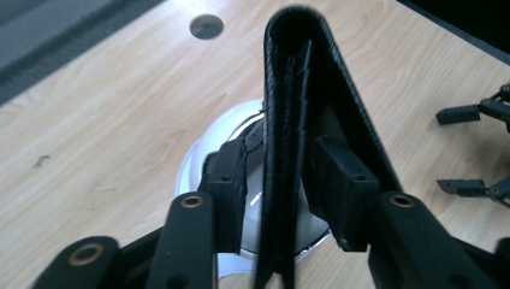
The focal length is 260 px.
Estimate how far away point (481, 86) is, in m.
0.35
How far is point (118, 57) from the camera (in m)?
0.35
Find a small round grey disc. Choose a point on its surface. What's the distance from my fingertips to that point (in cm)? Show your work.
Where the fingertips would meet: at (277, 161), depth ~ 11.4 cm
Small round grey disc: at (206, 24), depth ~ 38.1 cm
Ahead = object depth - fingertip depth = 38.1 - 11.4 = 26.7 cm
Right of the fingertips ~ -8.1 cm
Down from the fingertips ~ -18.3 cm
Distance = sqrt(ahead**2 + right**2 + down**2) = sqrt(26.7**2 + (-8.1)**2 + (-18.3)**2) = 33.4 cm
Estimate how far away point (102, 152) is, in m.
0.30
